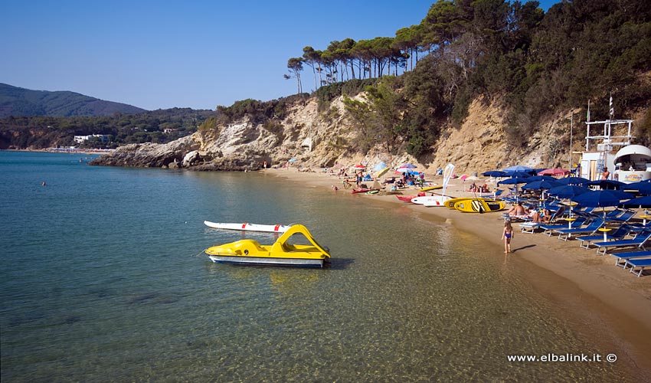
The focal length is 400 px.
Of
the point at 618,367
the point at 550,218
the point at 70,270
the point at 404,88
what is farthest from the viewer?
the point at 404,88

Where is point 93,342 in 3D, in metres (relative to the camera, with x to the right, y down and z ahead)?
(-5.40, 3.52, 9.27)

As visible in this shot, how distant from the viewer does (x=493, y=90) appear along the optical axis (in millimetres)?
39750

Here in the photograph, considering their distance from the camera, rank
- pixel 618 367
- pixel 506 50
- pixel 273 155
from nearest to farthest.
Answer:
1. pixel 618 367
2. pixel 506 50
3. pixel 273 155

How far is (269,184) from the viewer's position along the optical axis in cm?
4350

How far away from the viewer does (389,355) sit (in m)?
8.60

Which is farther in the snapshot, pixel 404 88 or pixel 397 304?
pixel 404 88

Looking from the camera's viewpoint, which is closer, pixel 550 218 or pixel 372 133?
pixel 550 218

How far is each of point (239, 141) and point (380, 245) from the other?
186 ft

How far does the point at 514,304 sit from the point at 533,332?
160cm

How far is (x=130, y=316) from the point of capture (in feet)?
34.8

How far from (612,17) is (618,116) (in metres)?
9.88

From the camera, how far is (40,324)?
33.5 ft

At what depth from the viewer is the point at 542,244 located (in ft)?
52.2

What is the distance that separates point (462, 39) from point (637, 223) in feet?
107

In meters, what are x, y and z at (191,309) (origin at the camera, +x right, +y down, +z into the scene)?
(-3.73, 3.27, 11.08)

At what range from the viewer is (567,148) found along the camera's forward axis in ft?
101

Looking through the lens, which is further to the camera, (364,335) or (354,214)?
(354,214)

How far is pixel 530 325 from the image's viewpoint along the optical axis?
9.62m

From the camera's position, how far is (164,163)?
7500 cm

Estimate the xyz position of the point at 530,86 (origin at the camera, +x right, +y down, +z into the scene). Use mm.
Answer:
(18724, -9625, 36438)

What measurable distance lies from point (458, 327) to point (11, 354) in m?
10.2

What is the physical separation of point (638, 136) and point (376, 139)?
29.6m
